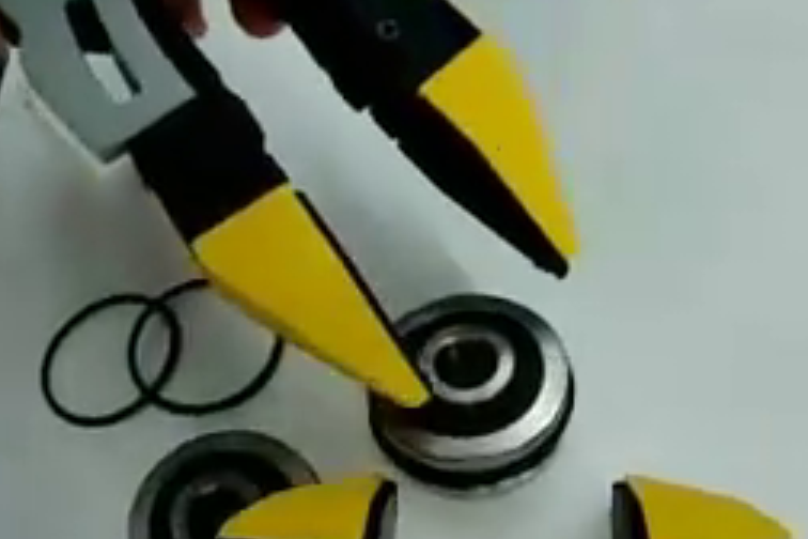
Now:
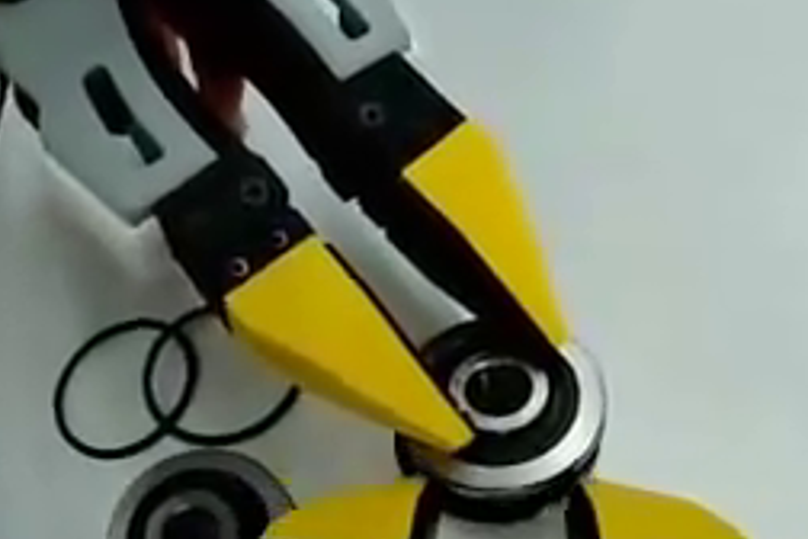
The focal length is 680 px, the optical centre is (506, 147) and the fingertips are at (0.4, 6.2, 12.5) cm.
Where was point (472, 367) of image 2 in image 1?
[443, 341]
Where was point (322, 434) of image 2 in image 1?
[299, 407]
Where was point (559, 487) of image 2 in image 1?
[525, 463]
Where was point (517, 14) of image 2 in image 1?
[507, 7]
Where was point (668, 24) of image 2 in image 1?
[655, 19]
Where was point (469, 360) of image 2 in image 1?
[441, 335]
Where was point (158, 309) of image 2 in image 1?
[144, 285]
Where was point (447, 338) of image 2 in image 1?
[418, 312]
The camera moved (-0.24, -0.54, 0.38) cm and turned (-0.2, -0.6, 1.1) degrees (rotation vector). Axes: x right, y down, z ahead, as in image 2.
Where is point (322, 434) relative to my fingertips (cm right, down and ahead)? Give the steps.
In image 1: (299, 407)
Lens distortion: too large to triangulate
Estimated depth ≈ 14.1 cm
Right of the camera ≈ -4.2 cm
Down from the camera ≈ 6.5 cm
From the fingertips = (right, down, depth) − fingertips = (-4.2, 6.5, 14.1) − (0.4, 6.2, 12.5) = (-4.6, 0.3, 1.6) cm
Is that point where the fingertips would close? no
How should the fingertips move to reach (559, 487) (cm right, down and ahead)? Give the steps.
In image 1: (525, 463)
Lens distortion: too large to triangulate
Estimated depth ≈ 12.0 cm
Right of the camera ≈ 1.0 cm
Down from the camera ≈ 6.6 cm
From the fingertips = (right, down, depth) − fingertips = (1.0, 6.6, 12.0) − (0.4, 6.2, 12.5) = (0.6, 0.4, -0.5) cm
Is that point where the fingertips would close? yes
